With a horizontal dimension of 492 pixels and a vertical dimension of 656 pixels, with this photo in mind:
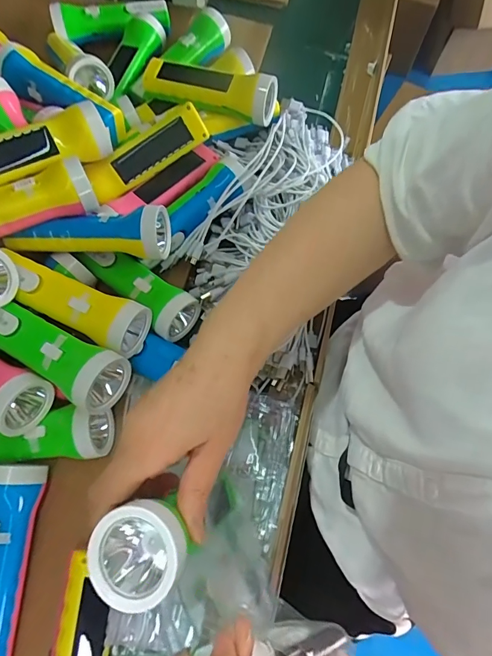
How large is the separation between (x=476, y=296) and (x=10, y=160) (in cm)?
41.4

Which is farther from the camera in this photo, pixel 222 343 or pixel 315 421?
pixel 315 421

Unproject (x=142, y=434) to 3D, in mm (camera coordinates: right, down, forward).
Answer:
(-65, 67, 257)

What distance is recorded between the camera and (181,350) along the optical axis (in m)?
0.420

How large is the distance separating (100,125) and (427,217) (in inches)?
12.47

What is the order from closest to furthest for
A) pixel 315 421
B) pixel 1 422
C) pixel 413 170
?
1. pixel 413 170
2. pixel 1 422
3. pixel 315 421

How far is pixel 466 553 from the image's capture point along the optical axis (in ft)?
0.779

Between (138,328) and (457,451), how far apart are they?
285mm

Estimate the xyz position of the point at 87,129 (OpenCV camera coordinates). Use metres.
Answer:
(-0.154, -0.194, 0.401)

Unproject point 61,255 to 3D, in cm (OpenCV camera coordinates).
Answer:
(-18.9, -7.5, 42.2)

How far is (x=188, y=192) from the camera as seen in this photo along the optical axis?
17.99 inches

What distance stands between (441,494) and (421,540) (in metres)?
0.043

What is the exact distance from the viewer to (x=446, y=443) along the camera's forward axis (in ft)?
0.809

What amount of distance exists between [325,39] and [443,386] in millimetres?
603

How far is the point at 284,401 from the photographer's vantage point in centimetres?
43.6

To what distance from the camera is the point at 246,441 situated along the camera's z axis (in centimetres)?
42.2

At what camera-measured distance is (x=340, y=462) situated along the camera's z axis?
423 mm

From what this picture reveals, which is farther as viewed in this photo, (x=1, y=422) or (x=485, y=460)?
(x=1, y=422)

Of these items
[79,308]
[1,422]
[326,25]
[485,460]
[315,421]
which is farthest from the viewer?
[326,25]

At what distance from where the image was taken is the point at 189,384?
26.9 cm

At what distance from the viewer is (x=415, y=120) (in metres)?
0.303

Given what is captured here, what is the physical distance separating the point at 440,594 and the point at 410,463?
0.256 feet

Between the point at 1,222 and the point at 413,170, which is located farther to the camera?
the point at 1,222
